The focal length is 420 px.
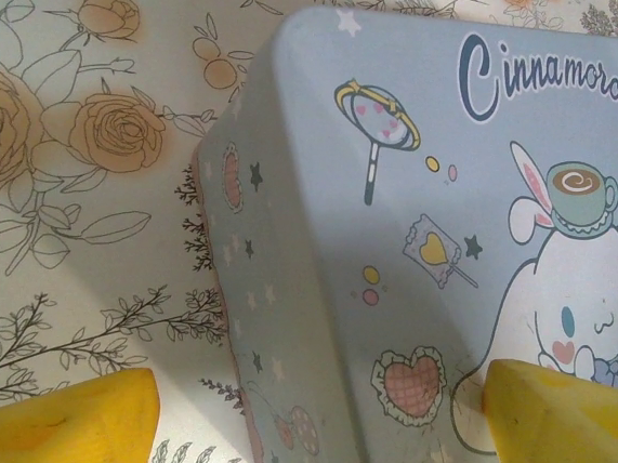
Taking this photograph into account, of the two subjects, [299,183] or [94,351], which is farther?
[94,351]

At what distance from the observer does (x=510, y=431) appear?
80 millimetres

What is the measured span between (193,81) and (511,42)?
0.102 meters

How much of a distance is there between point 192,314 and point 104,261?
3.1 centimetres

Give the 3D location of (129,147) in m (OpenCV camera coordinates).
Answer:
(-0.058, -0.027, 0.135)

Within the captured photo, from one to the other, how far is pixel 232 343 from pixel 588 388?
0.100 meters

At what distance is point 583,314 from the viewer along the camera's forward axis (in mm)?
114

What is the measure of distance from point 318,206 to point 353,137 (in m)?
0.017

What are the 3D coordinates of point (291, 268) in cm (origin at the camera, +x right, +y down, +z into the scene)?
(-0.4, 0.8, 8.8)

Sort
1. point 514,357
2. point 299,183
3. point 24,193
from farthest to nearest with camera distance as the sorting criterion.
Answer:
point 24,193
point 514,357
point 299,183

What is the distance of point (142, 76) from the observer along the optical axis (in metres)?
0.140

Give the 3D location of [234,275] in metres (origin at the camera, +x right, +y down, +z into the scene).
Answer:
(-0.022, 0.013, 0.124)

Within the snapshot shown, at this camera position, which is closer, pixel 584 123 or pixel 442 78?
pixel 442 78

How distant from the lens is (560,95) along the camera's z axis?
12.1 centimetres

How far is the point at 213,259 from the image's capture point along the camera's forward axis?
5.53 inches

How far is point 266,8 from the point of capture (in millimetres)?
167

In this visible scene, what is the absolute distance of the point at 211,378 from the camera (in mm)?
137

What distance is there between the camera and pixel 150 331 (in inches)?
5.12

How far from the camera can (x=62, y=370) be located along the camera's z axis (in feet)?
0.386

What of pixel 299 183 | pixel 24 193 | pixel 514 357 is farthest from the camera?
pixel 24 193

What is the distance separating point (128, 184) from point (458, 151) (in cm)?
9.9

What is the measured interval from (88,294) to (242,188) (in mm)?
60
